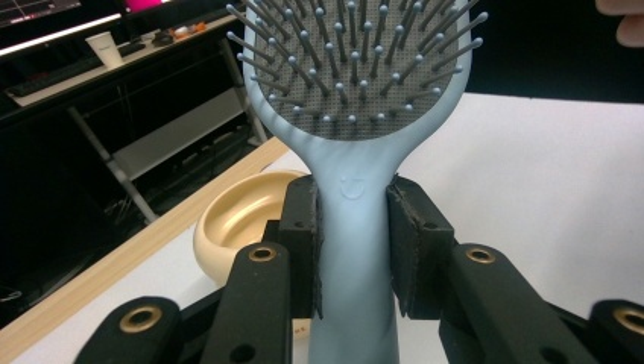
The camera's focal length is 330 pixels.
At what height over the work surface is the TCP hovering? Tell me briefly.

To bring its tips level with the work surface, the hand must descend 167mm.

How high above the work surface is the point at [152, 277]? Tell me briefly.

Measured up from the work surface, the point at [152, 277] is at 16mm.

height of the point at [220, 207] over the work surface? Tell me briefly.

Relative to the work surface, the height of the point at [220, 207] is 103mm.

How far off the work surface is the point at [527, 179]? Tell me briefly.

Measured up from the work surface, the point at [527, 179] is at 0mm.

